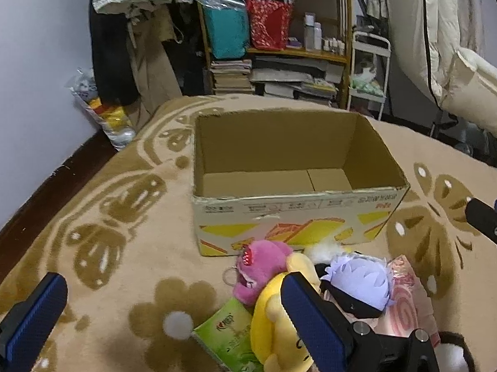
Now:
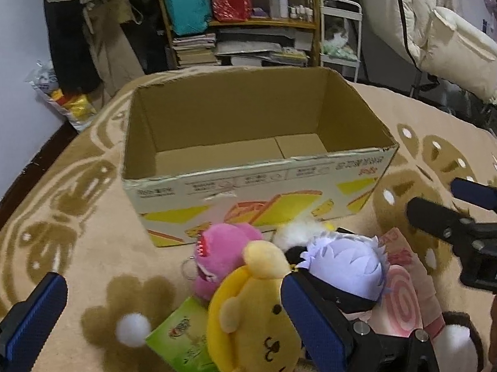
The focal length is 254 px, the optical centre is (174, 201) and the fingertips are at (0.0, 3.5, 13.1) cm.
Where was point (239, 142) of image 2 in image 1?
[276, 172]
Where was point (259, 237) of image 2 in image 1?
[294, 253]
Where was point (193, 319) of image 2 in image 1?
[236, 316]
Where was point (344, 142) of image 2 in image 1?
[365, 179]
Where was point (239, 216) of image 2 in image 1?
[277, 235]
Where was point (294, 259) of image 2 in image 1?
[319, 273]
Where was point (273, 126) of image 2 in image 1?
[307, 160]
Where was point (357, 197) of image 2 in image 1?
[372, 227]
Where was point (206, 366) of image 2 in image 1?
[244, 355]
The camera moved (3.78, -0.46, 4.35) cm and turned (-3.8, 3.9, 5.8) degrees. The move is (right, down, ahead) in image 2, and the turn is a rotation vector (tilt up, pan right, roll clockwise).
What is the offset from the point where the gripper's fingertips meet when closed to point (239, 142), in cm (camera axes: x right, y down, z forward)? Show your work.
In image 1: (276, 172)
Lens distortion: too large to triangulate
Depth: about 33.2 cm
Right of the camera: about 8.8 cm
Down from the camera: about -8.0 cm
From the fingertips = (right, down, depth) - fingertips = (8.8, -8.0, 33.2) - (0.0, 3.5, 13.1) = (8.8, -11.5, 20.1) cm
Between the fingers? no
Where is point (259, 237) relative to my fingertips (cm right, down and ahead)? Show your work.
In image 1: (294, 253)
Lens distortion: too large to triangulate
Depth: about 21.9 cm
Right of the camera: about 7.7 cm
Down from the camera: about 3.3 cm
From the fingertips = (right, down, depth) - fingertips = (7.7, 3.3, 21.9) - (0.0, 3.5, 13.1) = (7.7, -0.2, 8.8) cm
Between the fingers? no
